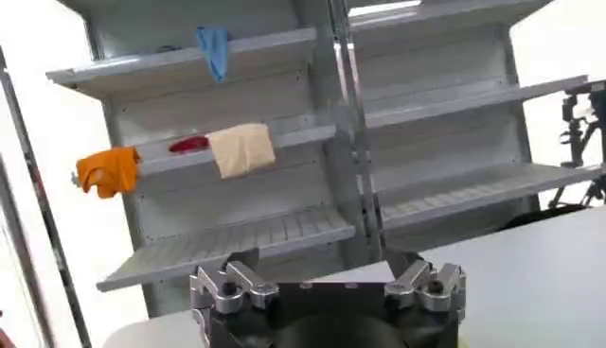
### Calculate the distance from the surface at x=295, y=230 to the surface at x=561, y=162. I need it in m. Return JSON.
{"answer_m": 1.40}

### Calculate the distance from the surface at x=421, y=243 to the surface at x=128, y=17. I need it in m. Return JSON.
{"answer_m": 1.70}

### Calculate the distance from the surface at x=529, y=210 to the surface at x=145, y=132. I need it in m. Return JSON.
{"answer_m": 1.88}

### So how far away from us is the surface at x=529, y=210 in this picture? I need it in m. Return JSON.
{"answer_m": 1.56}

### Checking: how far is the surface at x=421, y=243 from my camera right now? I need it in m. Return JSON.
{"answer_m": 1.53}

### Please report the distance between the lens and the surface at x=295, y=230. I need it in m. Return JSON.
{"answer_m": 1.21}

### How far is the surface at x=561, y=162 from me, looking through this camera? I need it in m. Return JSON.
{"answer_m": 1.56}

